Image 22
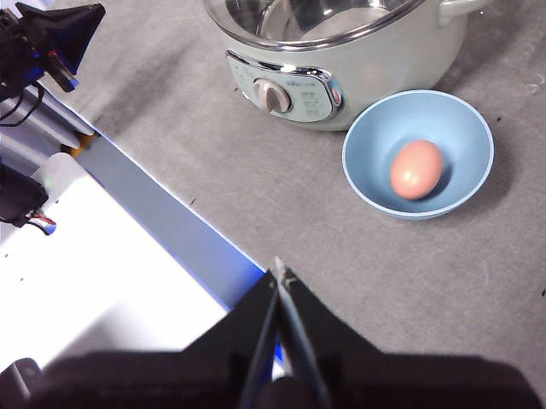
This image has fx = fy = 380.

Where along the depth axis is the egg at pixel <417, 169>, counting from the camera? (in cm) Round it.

about 33cm

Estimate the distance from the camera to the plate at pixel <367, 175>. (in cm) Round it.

about 37cm

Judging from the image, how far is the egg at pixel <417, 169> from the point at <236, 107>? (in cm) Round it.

about 25cm

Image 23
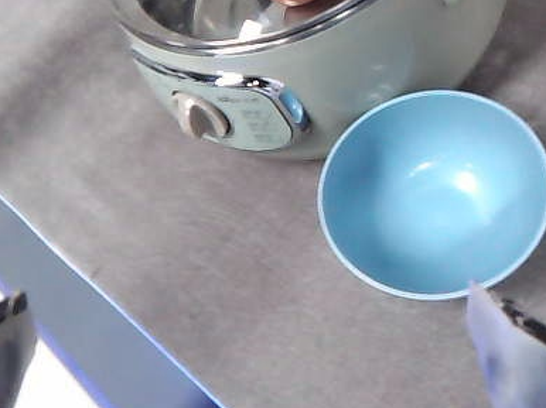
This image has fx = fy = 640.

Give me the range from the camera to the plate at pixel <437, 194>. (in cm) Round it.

about 39cm

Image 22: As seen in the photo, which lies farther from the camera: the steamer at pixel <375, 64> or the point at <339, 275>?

the point at <339, 275>

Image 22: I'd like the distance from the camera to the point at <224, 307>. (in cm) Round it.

about 39cm

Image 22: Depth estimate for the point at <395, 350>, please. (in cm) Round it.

about 32cm

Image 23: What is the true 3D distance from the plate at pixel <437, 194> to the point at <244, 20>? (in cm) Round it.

about 19cm

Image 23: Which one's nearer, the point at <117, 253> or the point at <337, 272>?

the point at <337, 272>

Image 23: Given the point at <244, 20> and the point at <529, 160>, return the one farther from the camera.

the point at <244, 20>

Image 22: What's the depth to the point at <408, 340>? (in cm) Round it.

about 32cm

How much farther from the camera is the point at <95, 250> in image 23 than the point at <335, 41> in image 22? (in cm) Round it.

18cm

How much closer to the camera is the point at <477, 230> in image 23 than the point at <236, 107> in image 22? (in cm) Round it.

11cm

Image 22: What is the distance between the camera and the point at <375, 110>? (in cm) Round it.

about 35cm

